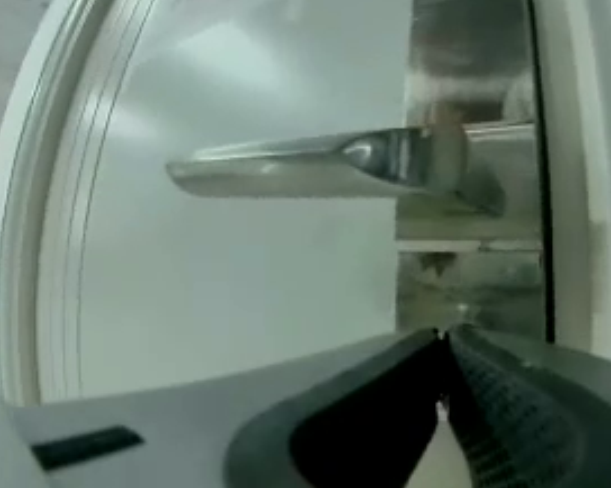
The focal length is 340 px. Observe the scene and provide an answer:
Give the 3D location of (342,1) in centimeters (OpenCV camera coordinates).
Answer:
(1.4, -16.7, 20.3)

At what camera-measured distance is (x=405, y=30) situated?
16.7cm

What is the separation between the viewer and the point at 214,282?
0.836ft

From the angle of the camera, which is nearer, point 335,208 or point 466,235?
point 466,235

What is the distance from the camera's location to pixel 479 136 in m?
0.128

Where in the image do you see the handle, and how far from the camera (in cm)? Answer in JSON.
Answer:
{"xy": [288, 165], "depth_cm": 11.6}

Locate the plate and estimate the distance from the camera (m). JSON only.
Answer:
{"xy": [477, 46], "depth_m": 0.131}

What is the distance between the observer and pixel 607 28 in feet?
0.243

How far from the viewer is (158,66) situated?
374 millimetres

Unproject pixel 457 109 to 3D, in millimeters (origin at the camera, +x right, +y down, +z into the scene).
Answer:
(67, -62, 136)

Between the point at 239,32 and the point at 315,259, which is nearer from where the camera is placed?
the point at 315,259

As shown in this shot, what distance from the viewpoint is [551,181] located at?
113mm

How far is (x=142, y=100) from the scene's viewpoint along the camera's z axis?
0.384m

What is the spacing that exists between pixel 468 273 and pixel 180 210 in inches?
9.32

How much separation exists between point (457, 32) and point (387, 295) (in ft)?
0.461

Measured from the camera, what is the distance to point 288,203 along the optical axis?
0.213 m

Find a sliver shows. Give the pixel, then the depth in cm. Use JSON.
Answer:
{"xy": [454, 311], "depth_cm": 13.2}

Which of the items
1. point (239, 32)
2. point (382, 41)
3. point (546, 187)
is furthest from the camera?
point (239, 32)

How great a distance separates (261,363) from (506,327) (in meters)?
0.151

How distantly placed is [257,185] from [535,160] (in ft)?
0.365
